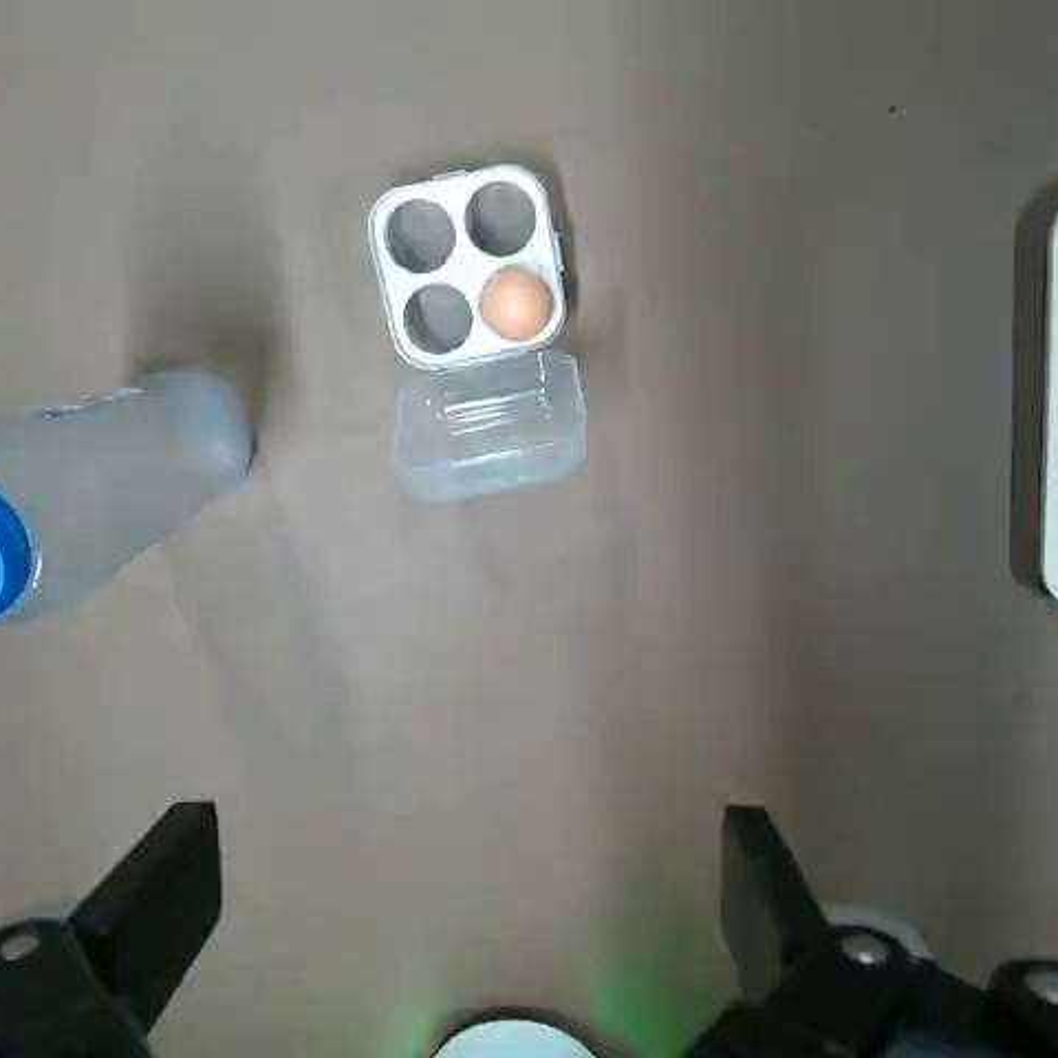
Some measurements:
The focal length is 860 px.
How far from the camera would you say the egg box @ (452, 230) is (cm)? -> Its depth is about 49.2 centimetres.
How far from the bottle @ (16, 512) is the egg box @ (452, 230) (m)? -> approx 0.281 metres
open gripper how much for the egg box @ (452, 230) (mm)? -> It's about 105 millimetres across.
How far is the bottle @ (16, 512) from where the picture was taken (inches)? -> Its depth is about 13.0 inches.
